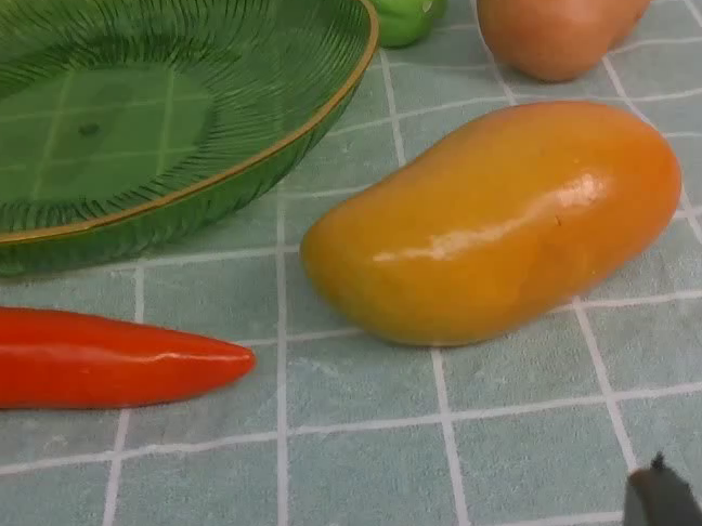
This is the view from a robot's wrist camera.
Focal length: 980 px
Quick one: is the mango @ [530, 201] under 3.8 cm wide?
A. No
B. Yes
A
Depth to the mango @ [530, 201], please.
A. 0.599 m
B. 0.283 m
B
